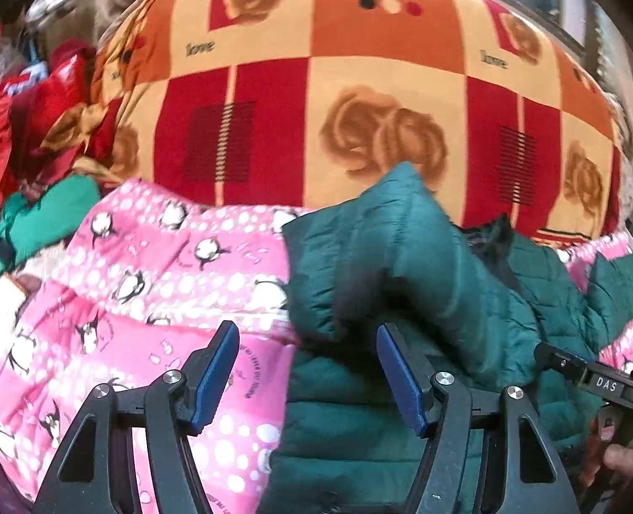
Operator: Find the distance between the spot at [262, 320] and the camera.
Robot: 249 mm
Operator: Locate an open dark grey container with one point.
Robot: I can't answer that: there isn't an open dark grey container in the photo.
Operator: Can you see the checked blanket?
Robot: Yep
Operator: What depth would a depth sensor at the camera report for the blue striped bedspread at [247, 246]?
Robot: This photo doesn't show any blue striped bedspread.
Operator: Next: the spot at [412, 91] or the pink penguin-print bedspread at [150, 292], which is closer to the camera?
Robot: The pink penguin-print bedspread at [150, 292]
